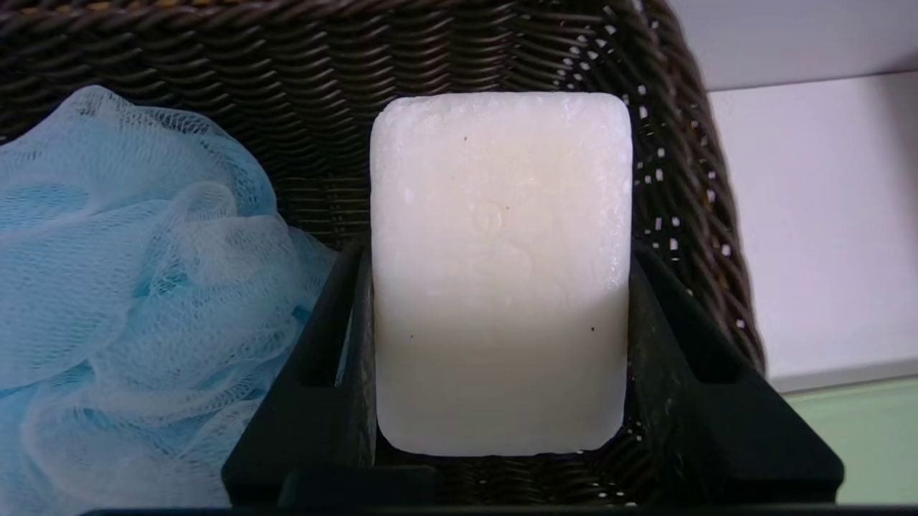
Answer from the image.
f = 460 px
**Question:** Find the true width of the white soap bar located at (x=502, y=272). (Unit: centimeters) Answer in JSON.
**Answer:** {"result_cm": 6.3}

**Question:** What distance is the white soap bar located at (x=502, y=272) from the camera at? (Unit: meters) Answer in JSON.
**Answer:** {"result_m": 0.110}

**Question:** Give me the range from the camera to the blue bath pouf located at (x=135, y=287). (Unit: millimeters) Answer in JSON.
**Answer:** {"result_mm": 121}

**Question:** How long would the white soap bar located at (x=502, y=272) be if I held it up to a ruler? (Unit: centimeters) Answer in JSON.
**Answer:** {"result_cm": 8.9}

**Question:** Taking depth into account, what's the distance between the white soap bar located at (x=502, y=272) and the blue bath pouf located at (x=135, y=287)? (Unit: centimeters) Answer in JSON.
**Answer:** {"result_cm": 9.6}

